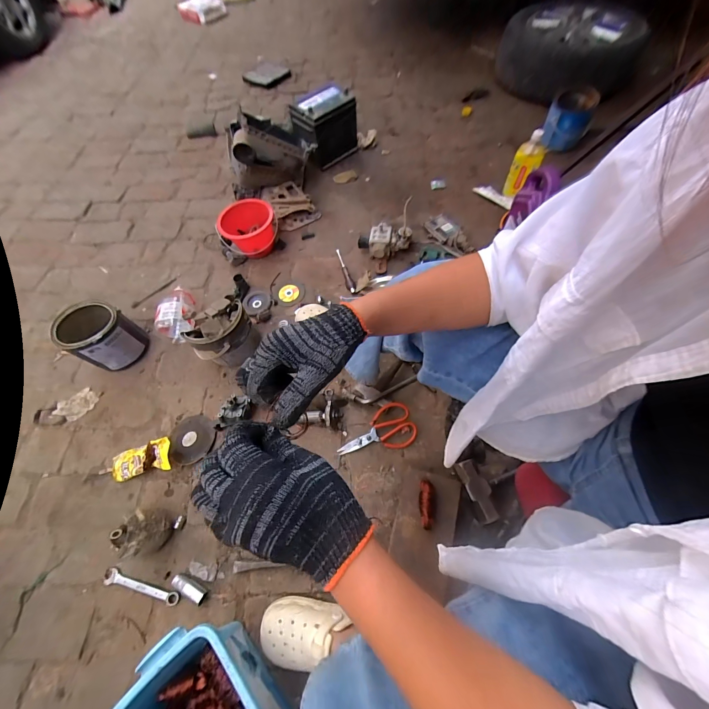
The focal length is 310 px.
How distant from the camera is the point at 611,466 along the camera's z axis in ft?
1.253

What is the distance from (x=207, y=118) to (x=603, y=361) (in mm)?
1788

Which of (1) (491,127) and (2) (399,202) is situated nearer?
(2) (399,202)

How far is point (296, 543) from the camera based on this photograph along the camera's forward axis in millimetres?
214

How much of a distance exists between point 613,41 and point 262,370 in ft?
6.896

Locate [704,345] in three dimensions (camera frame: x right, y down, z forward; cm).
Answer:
(22.3, -0.6, 19.7)

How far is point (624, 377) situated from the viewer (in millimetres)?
252

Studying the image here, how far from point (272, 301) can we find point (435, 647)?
91.0cm

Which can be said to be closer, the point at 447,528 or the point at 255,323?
the point at 447,528

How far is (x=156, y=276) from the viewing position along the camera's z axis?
3.345 ft

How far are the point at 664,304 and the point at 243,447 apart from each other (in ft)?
1.074

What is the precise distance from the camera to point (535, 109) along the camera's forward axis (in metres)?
1.312

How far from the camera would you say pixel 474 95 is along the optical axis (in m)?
1.465

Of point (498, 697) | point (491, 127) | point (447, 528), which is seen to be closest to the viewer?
point (498, 697)

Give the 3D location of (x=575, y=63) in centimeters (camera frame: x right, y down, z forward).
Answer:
(95.8, -125.9, 133.6)

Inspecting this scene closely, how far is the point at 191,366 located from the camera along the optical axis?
87.8 cm

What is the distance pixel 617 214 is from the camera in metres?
0.223

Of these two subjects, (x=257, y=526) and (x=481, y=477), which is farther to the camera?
(x=481, y=477)

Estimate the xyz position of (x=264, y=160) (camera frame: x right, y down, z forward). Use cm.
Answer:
(-30.4, -65.3, 104.0)

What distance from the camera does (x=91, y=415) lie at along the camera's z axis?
32.13 inches

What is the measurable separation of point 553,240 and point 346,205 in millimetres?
1022

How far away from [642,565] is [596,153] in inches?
46.77

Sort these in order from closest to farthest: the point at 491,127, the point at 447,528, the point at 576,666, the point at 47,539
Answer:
the point at 576,666 → the point at 447,528 → the point at 47,539 → the point at 491,127
